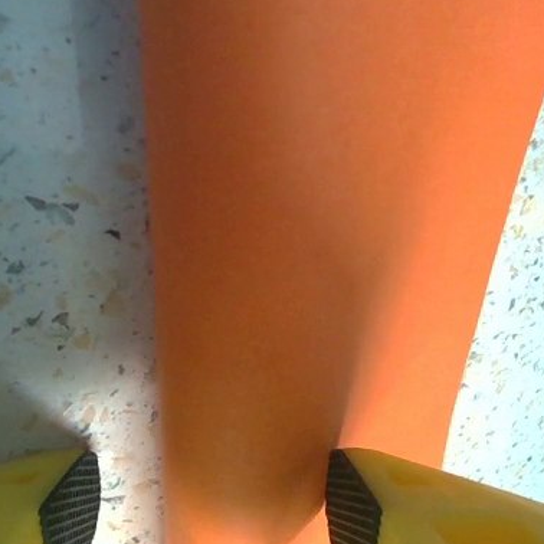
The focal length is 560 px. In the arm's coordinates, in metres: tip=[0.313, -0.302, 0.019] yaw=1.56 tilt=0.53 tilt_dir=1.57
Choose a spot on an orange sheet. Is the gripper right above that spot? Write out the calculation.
Orange sheet: pixel (347, 72)
Going straight down, the gripper lands at: (203, 464)
Offset right in the picture: about 0.022 m
Offset up in the picture: about 0.062 m
Picture right, in the arm's axes = (cos(yaw), sin(yaw)) = (cos(1.56), sin(1.56)) = (0.011, 1.000)
Picture up, in the arm's axes = (-sin(yaw), cos(yaw)) = (-1.000, 0.011)
Move = offset right * picture right + offset up * picture up = 0.022 * (0.011, 1.000) + 0.062 * (-1.000, 0.011) = (-0.062, 0.023) m
Target = tip + move = (0.313, -0.302) + (-0.062, 0.023) = (0.251, -0.279) m
Distance to move = sqrt((-0.062)^2 + 0.023^2) = 0.066 m
Lined up (within 0.02 m)? 0.066 >= 0.02, so no
